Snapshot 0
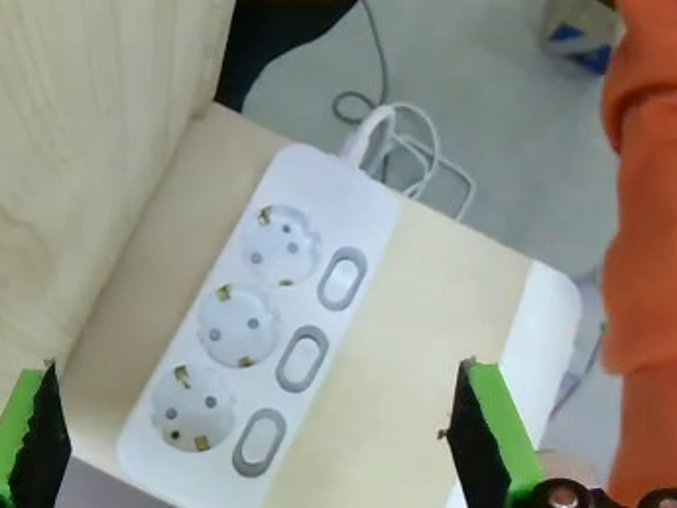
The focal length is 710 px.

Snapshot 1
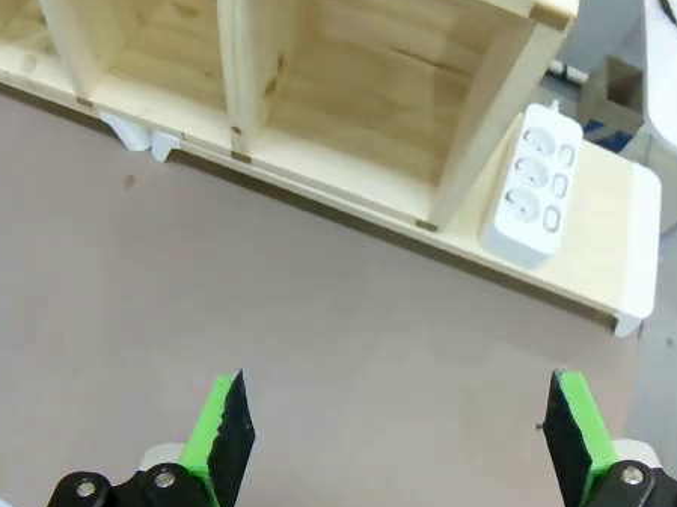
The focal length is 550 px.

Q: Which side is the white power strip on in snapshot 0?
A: left
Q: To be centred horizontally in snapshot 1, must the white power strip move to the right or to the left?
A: left
